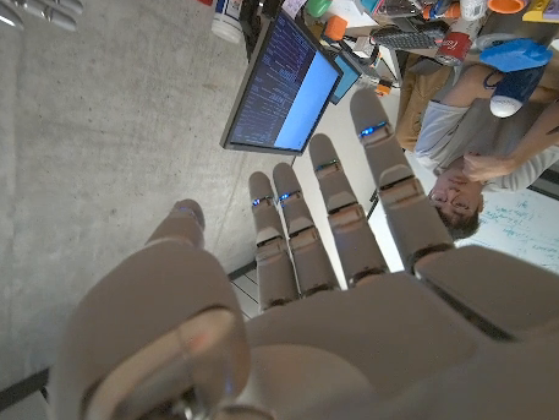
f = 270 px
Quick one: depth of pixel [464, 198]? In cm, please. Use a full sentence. Relative to the camera, pixel [464, 198] sits at a depth of 116.8 cm.
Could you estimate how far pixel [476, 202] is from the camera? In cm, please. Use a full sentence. Pixel [476, 202] appears at a camera distance of 117.5 cm.
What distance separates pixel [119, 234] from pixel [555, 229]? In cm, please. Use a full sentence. The vector from pixel [119, 234] to pixel [555, 229] has a length of 216.8 cm.
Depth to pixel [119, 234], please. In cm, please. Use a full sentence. Pixel [119, 234] sits 113.4 cm from the camera.
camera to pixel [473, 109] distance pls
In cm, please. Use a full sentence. The range from the camera to pixel [473, 109] is 114.5 cm.
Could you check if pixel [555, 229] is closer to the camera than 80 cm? no
